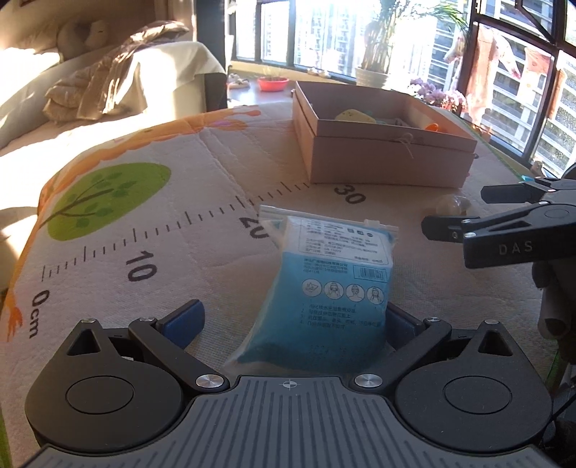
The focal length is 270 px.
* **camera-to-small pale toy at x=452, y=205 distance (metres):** 0.228
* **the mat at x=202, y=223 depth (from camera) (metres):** 0.220
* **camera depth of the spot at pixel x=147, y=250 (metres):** 0.194
